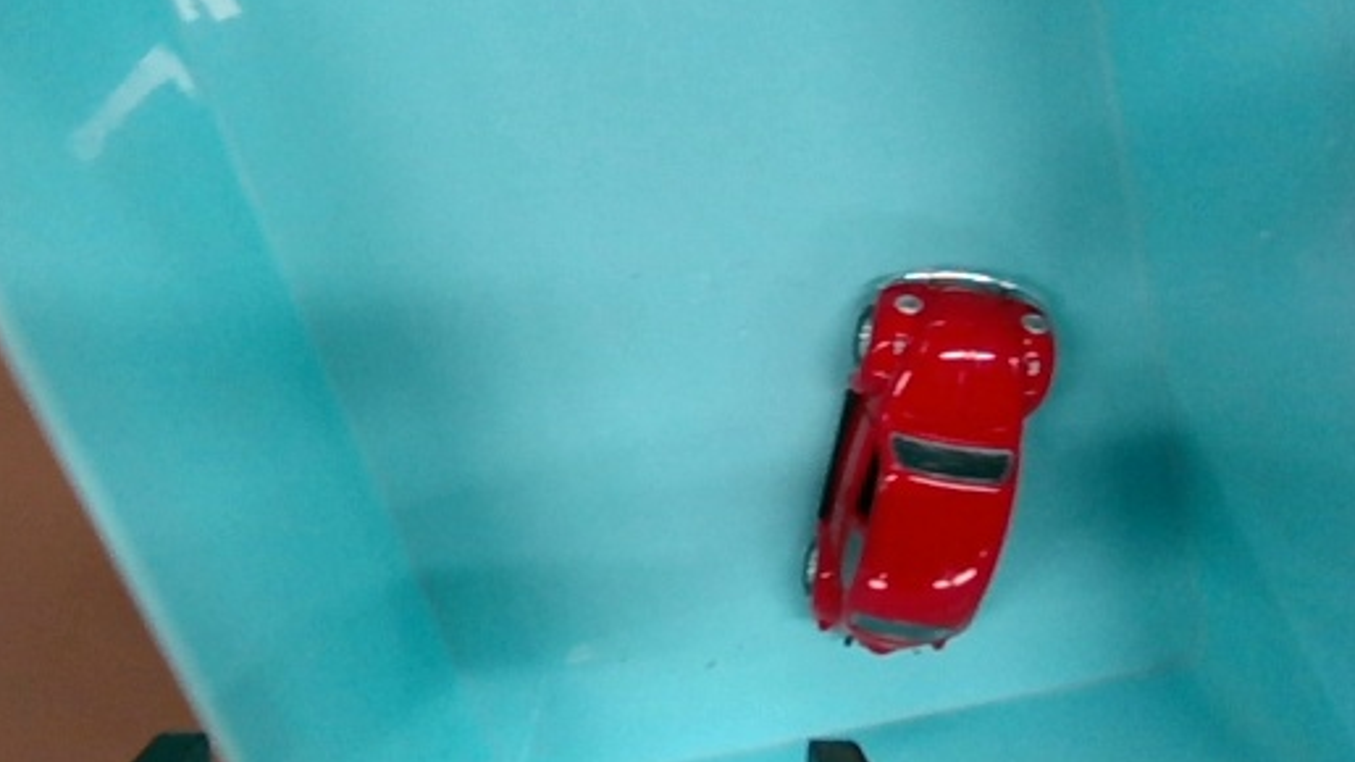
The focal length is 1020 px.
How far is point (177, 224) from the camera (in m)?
0.25
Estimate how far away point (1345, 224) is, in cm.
17.0
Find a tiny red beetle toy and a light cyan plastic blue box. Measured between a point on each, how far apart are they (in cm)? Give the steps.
Tiny red beetle toy: at (954, 350), depth: about 24.9 cm
Light cyan plastic blue box: at (416, 151), depth: about 26.8 cm
Gap across the image: about 14.5 cm
Depth gap = 26.8 - 24.9 = 1.9 cm
Distance = sqrt(gap across the image^2 + depth gap^2) = sqrt(14.5^2 + 1.9^2) = 14.6 cm
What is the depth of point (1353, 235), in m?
0.17
